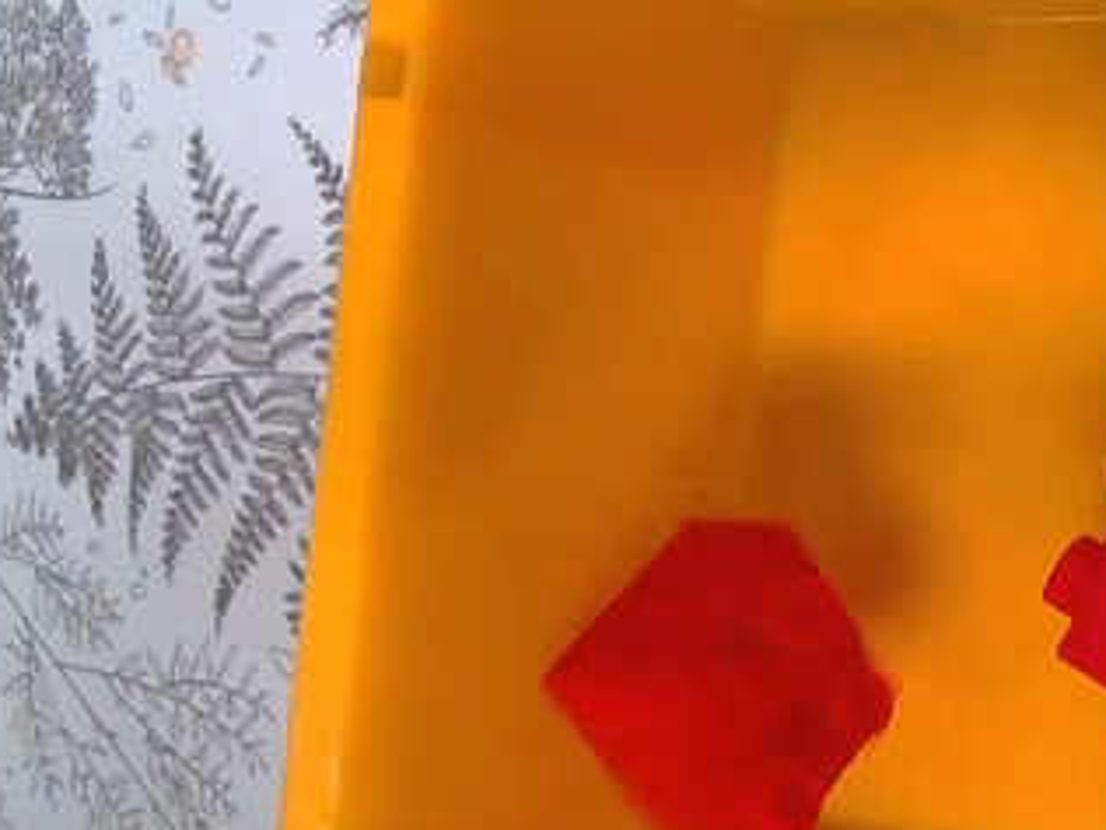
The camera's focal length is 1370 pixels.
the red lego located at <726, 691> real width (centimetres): 3.6
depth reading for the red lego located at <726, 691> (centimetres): 16.5
